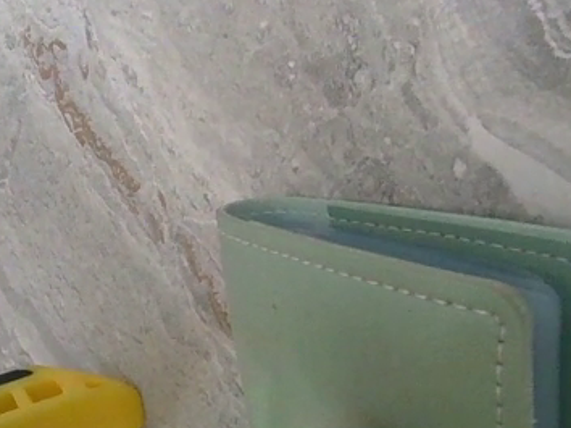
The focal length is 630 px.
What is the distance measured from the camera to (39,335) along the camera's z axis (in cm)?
25.3

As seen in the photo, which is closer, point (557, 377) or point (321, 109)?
point (557, 377)

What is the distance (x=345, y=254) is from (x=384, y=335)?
0.040 ft

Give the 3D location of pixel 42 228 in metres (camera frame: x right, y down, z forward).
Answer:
(-0.088, 0.005, 0.227)

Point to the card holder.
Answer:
(383, 356)

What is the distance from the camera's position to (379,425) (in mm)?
88

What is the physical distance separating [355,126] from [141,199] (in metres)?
0.080

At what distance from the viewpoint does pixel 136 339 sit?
0.196 meters

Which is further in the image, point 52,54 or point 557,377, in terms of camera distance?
point 52,54

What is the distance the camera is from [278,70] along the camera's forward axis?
0.129 metres

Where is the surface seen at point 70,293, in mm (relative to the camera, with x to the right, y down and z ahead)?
(-77, 28, 223)

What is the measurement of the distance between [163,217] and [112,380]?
0.066 m

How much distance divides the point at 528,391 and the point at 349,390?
29 mm

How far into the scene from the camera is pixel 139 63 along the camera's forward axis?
6.40 inches

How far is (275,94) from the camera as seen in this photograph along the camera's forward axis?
0.428 feet

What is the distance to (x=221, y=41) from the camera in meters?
0.139

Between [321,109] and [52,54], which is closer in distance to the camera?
[321,109]

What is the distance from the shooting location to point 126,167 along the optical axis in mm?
178
